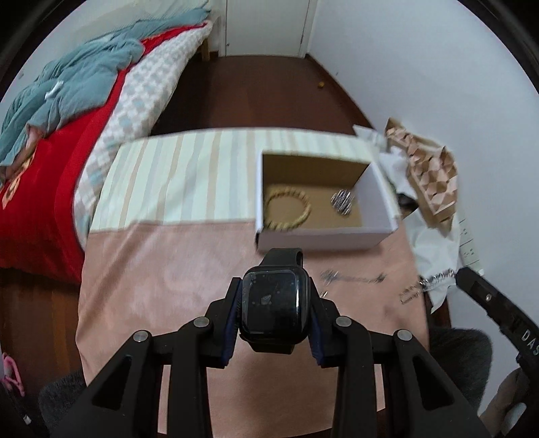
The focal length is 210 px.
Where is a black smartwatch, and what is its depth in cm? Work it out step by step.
Location: (276, 288)
Edge pixels: (241, 297), (310, 302)
Size in pixels = √((310 - 241)² + (302 - 297)²) = 69 px
Real size ≈ 3.3 cm
Distance = focal length × real size / size in pixels = 210 × 3.3 / 69 = 10.0 cm
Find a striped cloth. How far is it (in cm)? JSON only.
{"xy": [197, 175], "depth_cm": 32.1}
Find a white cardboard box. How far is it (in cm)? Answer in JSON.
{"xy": [373, 199], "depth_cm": 28.9}
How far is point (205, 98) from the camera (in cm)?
115.1
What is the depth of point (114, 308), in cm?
21.8
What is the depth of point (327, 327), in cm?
7.9
